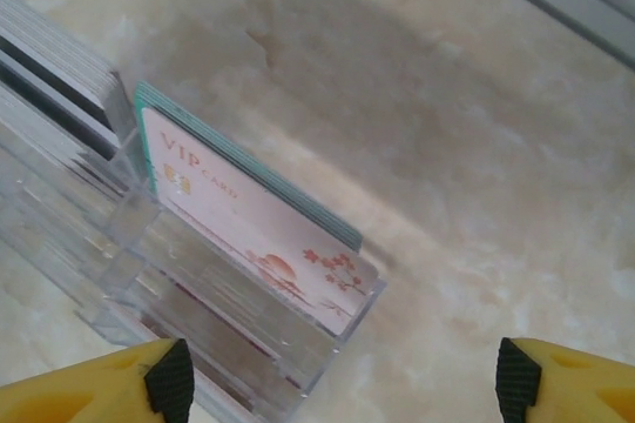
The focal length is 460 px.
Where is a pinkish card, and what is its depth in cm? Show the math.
Pixel: (281, 246)
Edge pixels: (149, 151), (360, 304)
Span in the image = sqrt((360 - 149)^2 + (304 - 151)^2) = 261 px
Real span ≈ 8.8 cm
Depth = focal length * real span / span in the image = 460 * 8.8 / 261 = 15.5 cm
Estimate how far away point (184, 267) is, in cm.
24.7
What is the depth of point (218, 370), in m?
0.24
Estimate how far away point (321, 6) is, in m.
0.27
